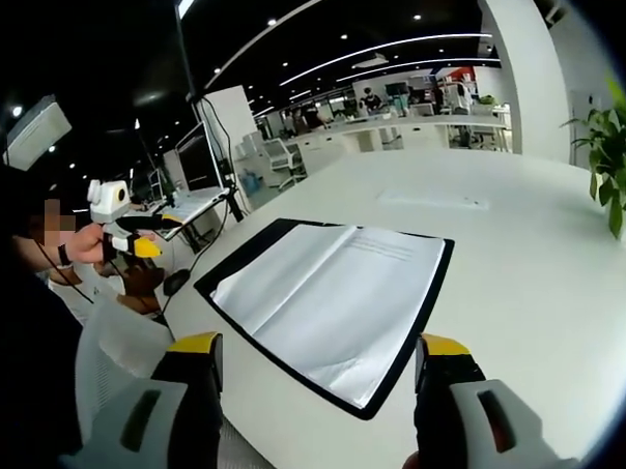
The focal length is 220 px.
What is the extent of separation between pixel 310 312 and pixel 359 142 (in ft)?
9.919

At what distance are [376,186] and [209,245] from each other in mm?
562

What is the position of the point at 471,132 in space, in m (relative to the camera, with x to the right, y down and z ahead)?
(2.876, -1.922, 2.907)

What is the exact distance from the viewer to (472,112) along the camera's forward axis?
2.832 meters

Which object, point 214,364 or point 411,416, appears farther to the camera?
point 411,416

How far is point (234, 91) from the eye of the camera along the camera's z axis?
394.3 cm

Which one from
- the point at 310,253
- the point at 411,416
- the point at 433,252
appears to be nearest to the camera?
the point at 411,416

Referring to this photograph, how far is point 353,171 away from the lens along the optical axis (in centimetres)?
86.2

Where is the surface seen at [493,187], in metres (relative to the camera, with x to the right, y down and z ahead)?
(0.491, -0.134, 0.435)

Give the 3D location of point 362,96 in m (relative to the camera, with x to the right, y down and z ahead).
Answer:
(1.275, -3.638, 4.829)

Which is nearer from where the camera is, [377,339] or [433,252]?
[377,339]

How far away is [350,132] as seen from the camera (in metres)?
2.533

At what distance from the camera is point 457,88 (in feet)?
9.177

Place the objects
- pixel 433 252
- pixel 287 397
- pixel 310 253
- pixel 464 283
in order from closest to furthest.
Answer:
1. pixel 287 397
2. pixel 464 283
3. pixel 433 252
4. pixel 310 253

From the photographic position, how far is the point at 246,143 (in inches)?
147.10

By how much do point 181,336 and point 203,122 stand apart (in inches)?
22.88

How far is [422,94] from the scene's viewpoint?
3.647 m

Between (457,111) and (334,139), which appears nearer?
(334,139)

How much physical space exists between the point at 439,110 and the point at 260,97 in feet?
14.002

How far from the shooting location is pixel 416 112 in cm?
343.6

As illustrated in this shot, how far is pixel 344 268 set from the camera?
1.145ft

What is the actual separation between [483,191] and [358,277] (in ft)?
1.432

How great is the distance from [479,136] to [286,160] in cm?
354.7
